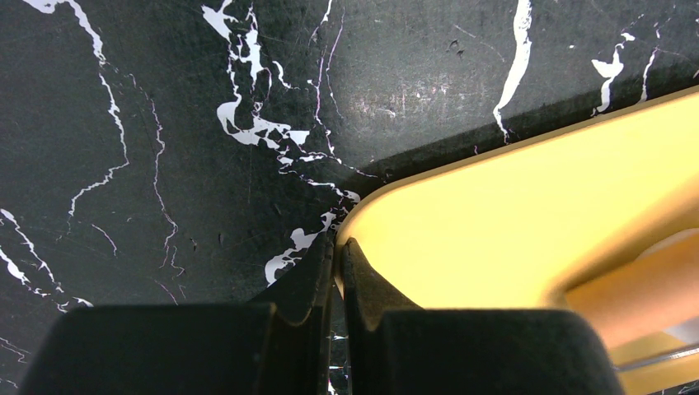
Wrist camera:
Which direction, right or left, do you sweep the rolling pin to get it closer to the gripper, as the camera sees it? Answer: left
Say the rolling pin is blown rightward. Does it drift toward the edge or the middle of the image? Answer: the edge
